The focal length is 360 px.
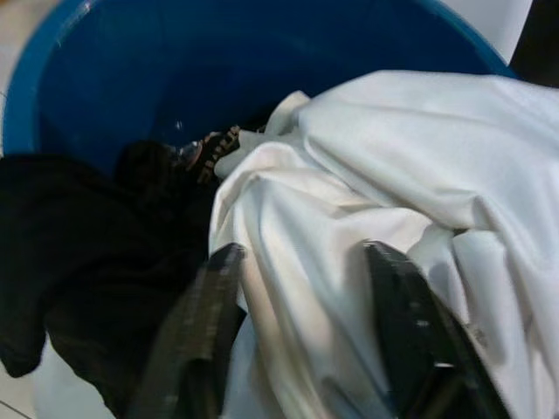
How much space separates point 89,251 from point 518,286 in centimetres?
13.9

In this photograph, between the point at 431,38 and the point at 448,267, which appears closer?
the point at 448,267

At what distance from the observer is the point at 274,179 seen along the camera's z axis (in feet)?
0.416

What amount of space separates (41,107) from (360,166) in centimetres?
14.9

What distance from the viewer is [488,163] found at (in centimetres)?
12.1

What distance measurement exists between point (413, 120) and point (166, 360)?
116mm

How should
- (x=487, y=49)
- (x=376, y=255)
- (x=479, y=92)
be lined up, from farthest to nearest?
(x=487, y=49), (x=479, y=92), (x=376, y=255)

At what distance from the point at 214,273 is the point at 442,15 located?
0.960 ft

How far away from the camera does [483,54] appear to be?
0.884ft

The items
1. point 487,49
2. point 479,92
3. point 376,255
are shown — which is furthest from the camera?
point 487,49

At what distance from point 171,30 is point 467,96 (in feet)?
0.752

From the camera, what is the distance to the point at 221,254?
0.098 meters

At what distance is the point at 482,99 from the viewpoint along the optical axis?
0.144m

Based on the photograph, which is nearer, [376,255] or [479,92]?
[376,255]

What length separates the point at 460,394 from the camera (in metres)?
0.068

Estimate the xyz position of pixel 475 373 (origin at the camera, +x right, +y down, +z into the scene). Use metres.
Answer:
(0.038, 0.033, 0.068)

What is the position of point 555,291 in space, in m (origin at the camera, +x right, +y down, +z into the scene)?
(0.077, 0.023, 0.097)

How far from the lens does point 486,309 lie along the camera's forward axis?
10.1 cm

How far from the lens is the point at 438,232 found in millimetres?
119

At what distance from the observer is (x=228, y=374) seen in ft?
0.268

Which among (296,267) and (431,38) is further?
(431,38)

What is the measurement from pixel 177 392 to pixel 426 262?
8.3 cm

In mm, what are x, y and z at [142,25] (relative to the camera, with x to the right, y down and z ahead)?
(-98, -129, 248)
